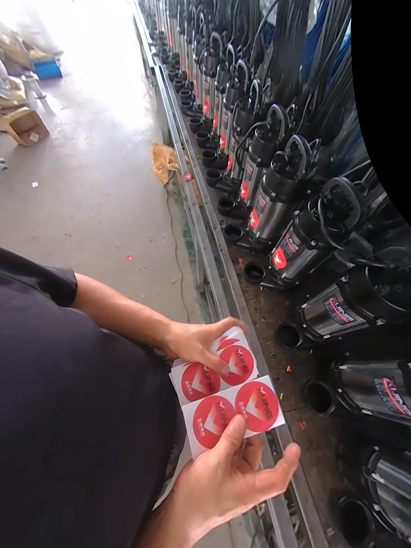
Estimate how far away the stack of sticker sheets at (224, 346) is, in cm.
33.1
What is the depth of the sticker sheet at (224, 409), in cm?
28.4
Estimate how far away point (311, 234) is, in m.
0.429
